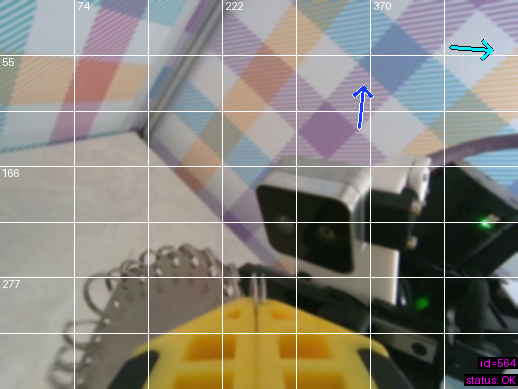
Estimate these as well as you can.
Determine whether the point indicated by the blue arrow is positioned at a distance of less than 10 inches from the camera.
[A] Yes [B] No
B
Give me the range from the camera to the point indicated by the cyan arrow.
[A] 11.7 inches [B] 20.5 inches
B
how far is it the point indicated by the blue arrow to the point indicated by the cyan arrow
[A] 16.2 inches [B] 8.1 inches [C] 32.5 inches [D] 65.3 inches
B
